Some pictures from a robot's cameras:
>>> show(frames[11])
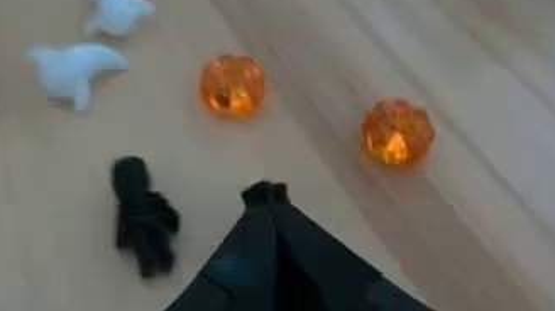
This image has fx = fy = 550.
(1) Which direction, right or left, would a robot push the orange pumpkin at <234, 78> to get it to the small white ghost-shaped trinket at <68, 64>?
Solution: Left
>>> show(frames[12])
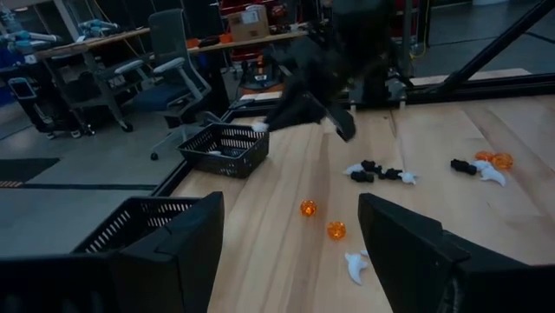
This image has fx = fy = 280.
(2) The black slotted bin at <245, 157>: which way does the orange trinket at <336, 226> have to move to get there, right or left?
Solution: Left
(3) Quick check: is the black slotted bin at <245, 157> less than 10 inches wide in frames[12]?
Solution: Yes
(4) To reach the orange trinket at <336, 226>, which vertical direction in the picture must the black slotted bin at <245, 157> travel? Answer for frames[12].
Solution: Down
